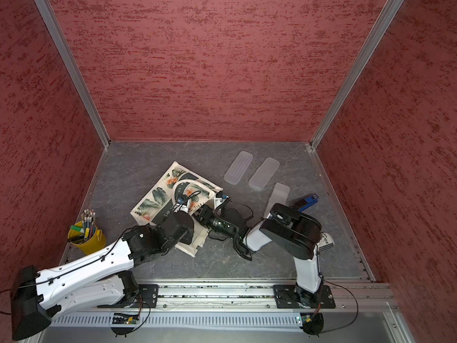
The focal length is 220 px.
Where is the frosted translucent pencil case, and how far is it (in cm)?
(261, 177), 107.6 cm
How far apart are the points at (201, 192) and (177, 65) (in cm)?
53.9
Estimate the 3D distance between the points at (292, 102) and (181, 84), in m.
0.54
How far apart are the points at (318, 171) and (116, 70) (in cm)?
109.8
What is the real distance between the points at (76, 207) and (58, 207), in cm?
13.4
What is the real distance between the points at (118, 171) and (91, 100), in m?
0.37
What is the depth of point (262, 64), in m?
0.91
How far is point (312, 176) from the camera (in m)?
1.09
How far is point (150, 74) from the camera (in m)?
0.95
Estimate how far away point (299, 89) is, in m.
1.01
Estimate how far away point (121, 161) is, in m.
1.15
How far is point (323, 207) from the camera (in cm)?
99.0
